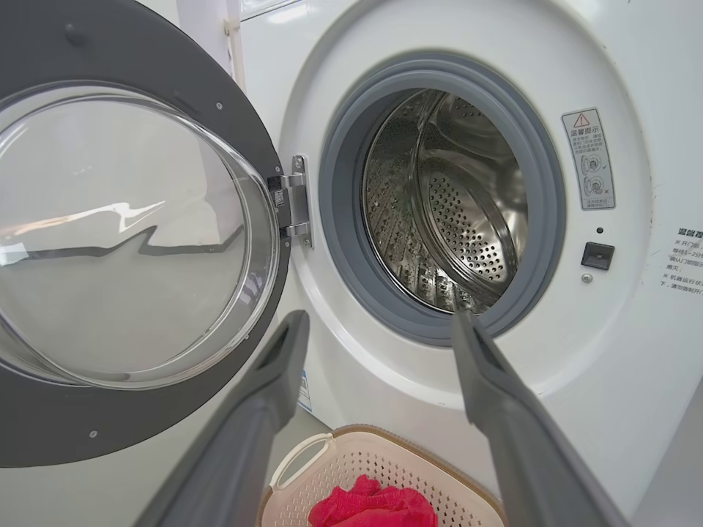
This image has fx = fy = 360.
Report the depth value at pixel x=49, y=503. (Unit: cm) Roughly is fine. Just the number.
59
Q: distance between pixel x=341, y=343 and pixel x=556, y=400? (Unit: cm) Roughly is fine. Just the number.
31
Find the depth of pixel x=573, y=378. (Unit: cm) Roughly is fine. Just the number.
33
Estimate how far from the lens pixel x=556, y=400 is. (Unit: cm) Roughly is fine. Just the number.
34
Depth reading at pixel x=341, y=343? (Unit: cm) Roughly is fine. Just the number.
57
